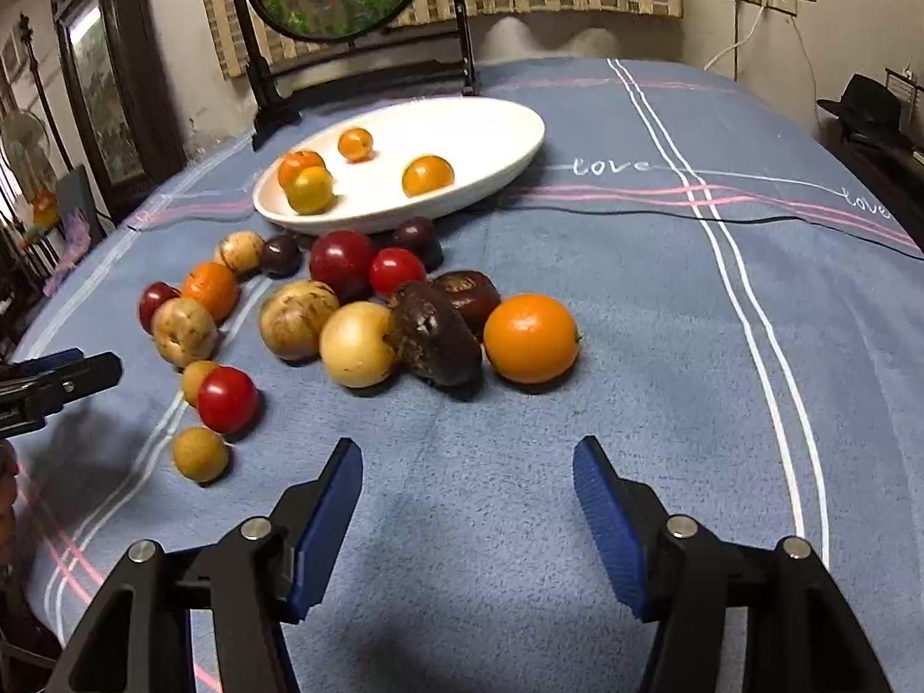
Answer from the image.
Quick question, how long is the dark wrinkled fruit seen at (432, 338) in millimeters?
Measured along its longest side, the dark wrinkled fruit seen at (432, 338) is about 46 mm.
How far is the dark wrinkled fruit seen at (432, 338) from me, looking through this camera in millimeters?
The depth of the dark wrinkled fruit seen at (432, 338) is 154 mm.
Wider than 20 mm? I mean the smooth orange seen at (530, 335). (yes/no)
yes
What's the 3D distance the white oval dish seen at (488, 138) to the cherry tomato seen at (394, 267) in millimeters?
From the white oval dish seen at (488, 138) to the cherry tomato seen at (394, 267) it is 218 mm.
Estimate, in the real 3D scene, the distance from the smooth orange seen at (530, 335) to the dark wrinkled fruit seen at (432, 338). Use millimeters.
The straight-line distance between the smooth orange seen at (530, 335) and the dark wrinkled fruit seen at (432, 338) is 37 mm.
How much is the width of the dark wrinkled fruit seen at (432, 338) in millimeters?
The physical width of the dark wrinkled fruit seen at (432, 338) comes out to 29 mm.
